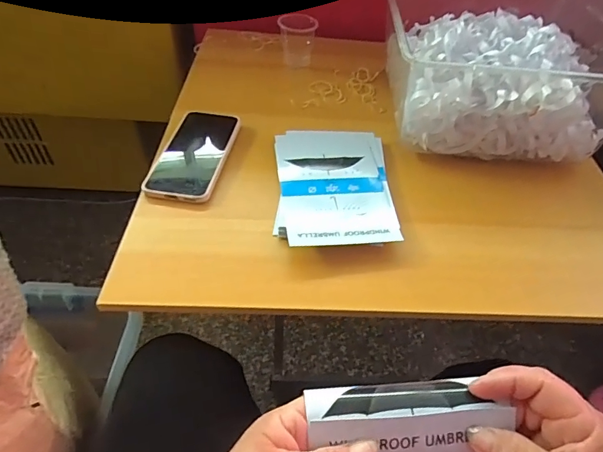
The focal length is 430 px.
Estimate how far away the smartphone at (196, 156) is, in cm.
53.1
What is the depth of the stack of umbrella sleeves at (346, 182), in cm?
51.2
